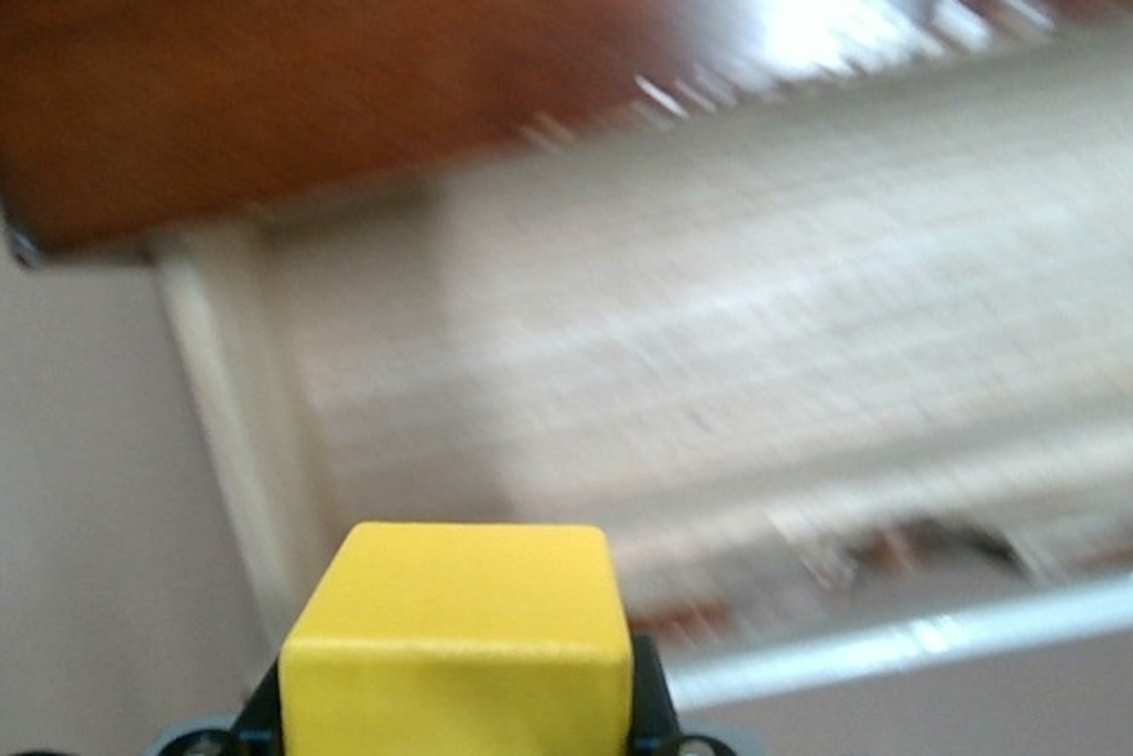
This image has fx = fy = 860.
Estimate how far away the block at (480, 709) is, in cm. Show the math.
Real size ≈ 4.8 cm
Edge pixels: (285, 709), (629, 709)
Apparent size = 629 - 285 = 344 px
Distance = focal length × real size / apparent size = 860 × 4.8 / 344 = 12.0 cm
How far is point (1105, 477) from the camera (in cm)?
22.6
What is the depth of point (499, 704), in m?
0.118
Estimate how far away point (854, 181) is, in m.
0.245
